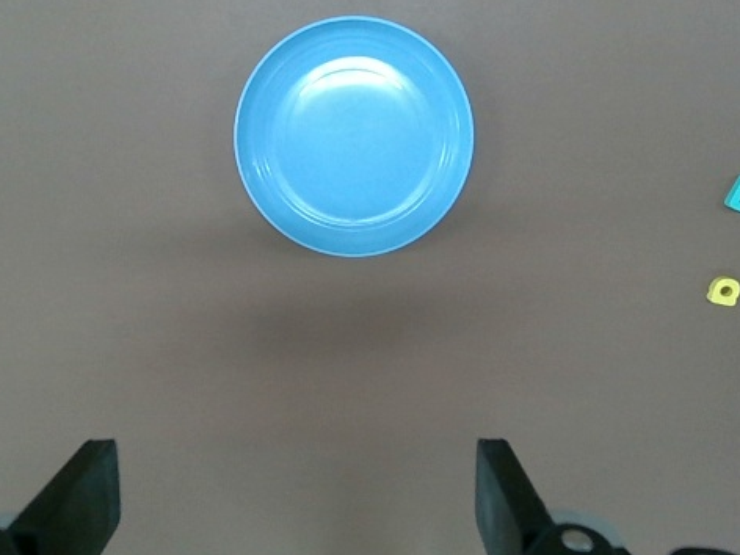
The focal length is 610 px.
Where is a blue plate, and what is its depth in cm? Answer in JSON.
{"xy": [355, 113], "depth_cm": 51.5}
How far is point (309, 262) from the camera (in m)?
0.547
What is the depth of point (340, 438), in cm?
58.3
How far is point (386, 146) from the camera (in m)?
0.521
